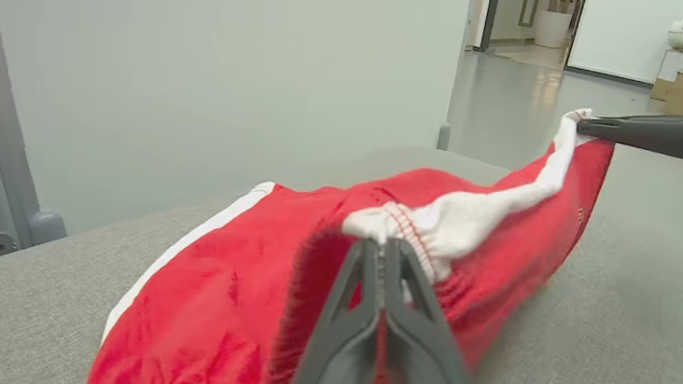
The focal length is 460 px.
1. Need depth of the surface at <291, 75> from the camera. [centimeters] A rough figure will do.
85 cm
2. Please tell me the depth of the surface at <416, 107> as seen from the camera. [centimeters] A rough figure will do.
114 cm
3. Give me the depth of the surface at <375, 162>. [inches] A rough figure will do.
23 in
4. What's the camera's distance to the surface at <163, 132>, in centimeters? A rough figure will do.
72 cm
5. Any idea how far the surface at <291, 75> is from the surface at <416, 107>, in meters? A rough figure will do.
0.40 m
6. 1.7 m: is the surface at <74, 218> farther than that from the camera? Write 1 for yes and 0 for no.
0
